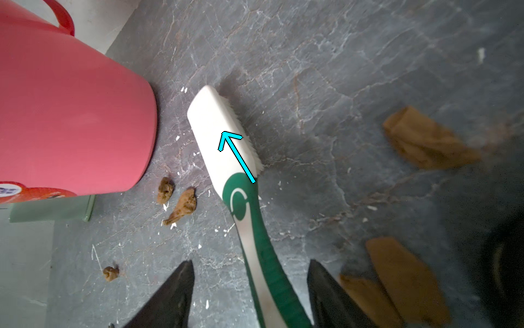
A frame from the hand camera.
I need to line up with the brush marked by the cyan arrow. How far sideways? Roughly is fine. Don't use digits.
two centimetres to the left
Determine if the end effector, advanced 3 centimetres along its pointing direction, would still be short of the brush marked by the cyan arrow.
yes
